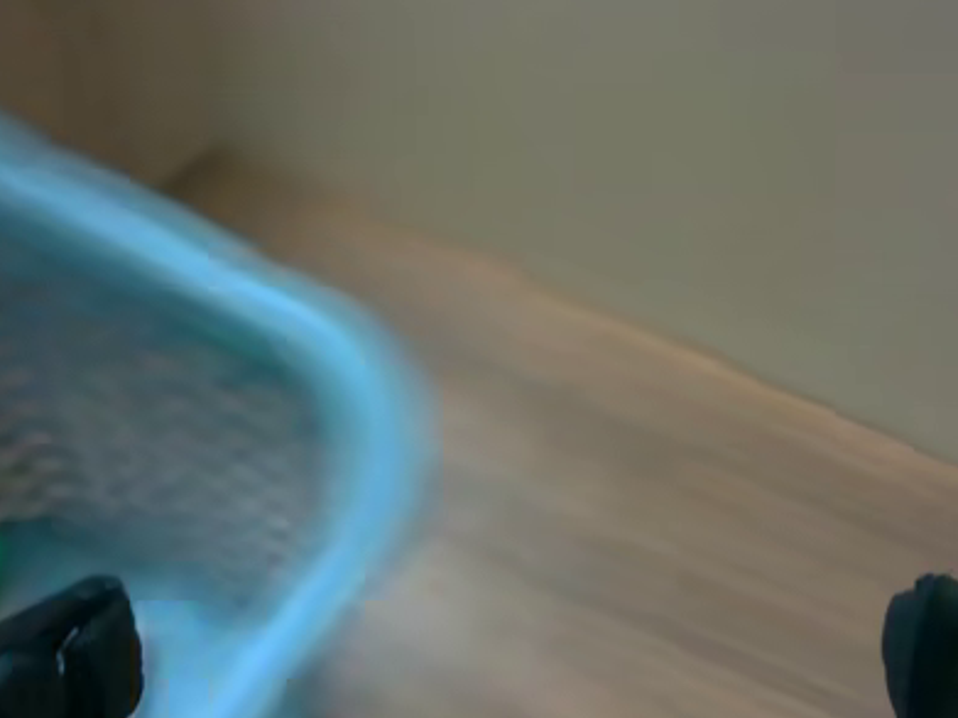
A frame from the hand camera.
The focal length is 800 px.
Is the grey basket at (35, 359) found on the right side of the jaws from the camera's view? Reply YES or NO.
NO.

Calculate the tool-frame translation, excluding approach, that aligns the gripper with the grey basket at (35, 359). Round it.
21 centimetres left; 9 centimetres down.

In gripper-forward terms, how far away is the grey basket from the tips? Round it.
23 centimetres forward.

